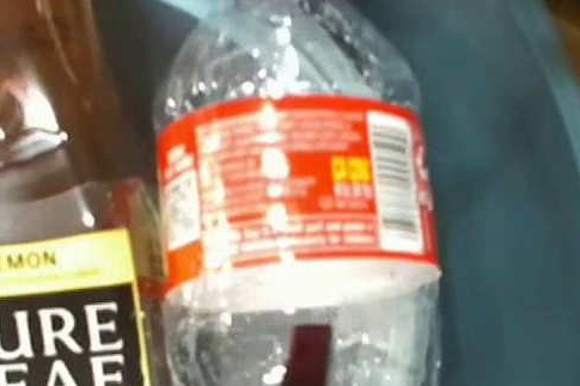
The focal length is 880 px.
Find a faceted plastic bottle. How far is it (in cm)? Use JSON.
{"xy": [297, 195], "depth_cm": 18.2}
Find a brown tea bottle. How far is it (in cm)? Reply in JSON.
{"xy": [31, 255], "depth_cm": 19.9}
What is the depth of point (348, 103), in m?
0.190
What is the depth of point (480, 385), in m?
0.255
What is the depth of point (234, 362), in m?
0.185
